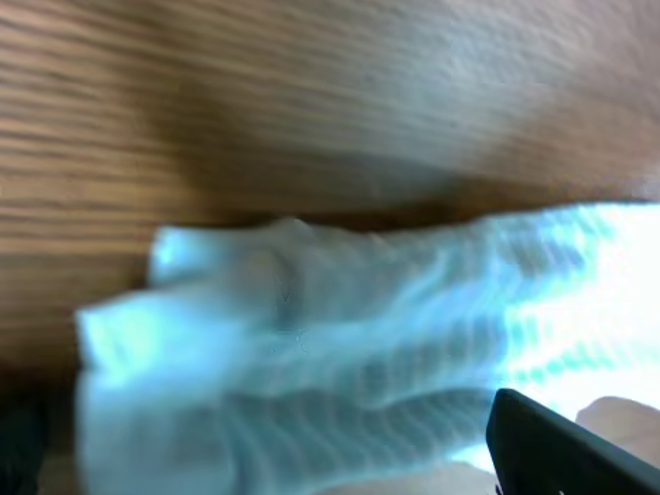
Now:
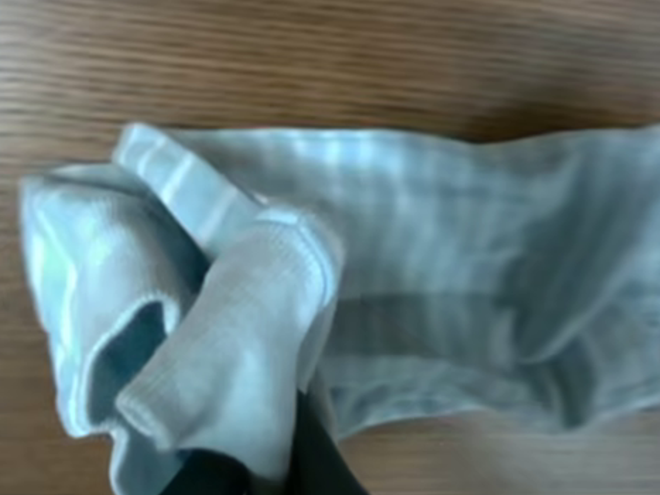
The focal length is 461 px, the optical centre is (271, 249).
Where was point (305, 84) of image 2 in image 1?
[314, 100]
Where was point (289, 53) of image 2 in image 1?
[299, 55]
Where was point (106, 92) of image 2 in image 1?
[9, 85]
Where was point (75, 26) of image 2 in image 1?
out of view
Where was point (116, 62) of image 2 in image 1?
[30, 36]
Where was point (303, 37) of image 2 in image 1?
[320, 35]
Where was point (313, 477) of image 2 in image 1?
on the gripper
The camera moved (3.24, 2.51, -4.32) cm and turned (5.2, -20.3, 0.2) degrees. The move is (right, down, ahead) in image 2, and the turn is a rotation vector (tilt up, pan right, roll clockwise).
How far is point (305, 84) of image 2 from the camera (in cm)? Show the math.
Match in image 1: (314, 100)
Lens distortion: small
Corrected for the turn = (314, 100) rotated by (-5.2, 20.3, -0.2) degrees = (488, 132)
Parallax in x = 488 - 305 = 183 px
Pixels from centre = 488 - 271 = 217 px
Depth = (focal length * move right - pixels from centre * move ahead) / parallax = (461 * 3.24 - 217 * (-4.32)) / 183 = (1493.64 - (-937.44)) / 183 = 2431.08 / 183 = 13.3 cm
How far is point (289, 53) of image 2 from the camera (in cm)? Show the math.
Match in image 1: (299, 55)
Lens distortion: small
Corrected for the turn = (299, 55) rotated by (-5.2, 20.3, -0.2) degrees = (469, 88)
Parallax in x = 469 - 289 = 180 px
Pixels from centre = 469 - 271 = 198 px
Depth = (focal length * move right - pixels from centre * move ahead) / parallax = (461 * 3.24 - 198 * (-4.32)) / 180 = (1493.64 - (-855.36)) / 180 = 2349 / 180 = 13.1 cm
